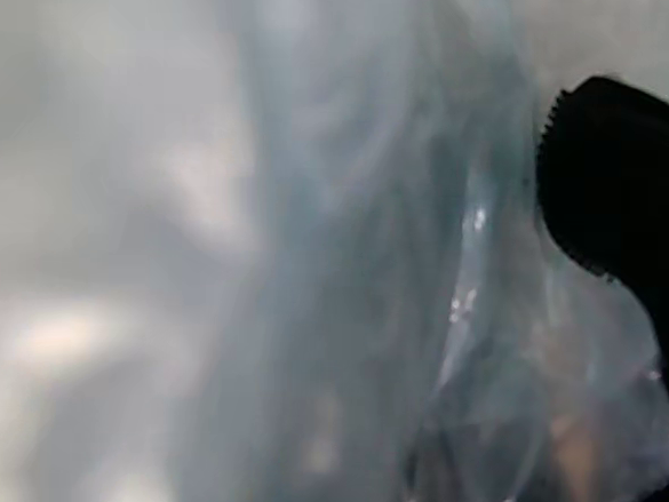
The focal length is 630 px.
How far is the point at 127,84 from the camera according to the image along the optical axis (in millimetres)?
120

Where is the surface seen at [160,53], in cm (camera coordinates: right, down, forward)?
(-3.0, -3.6, 12.1)

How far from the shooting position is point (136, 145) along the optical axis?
120 millimetres

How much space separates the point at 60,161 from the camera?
11.8 cm

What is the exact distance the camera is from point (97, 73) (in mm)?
119

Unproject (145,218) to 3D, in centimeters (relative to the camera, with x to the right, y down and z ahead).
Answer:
(-3.2, -0.6, 11.9)

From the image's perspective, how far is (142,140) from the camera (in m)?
0.12

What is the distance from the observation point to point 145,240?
0.389ft

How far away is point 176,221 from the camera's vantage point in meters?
0.12

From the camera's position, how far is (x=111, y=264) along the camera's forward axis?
118 millimetres

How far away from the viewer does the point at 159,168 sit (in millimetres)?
120

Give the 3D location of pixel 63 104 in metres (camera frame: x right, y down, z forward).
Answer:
(-0.045, -0.025, 0.119)
